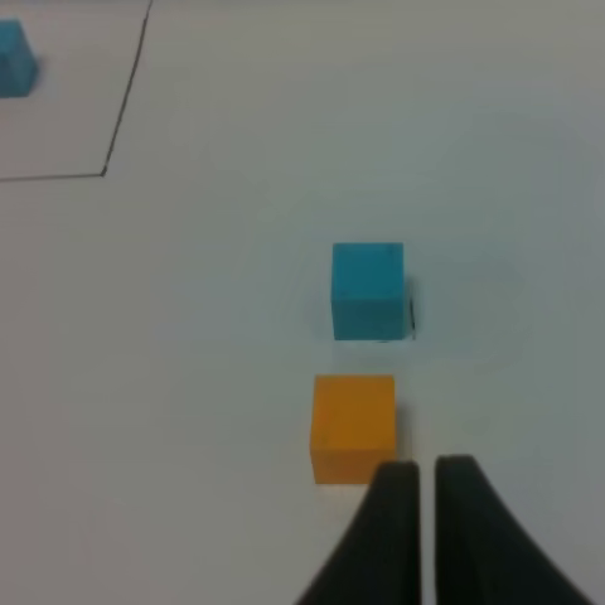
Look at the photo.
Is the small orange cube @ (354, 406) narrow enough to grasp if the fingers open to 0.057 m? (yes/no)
yes
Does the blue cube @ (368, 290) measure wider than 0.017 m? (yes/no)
yes
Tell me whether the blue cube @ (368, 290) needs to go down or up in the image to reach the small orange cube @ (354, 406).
down
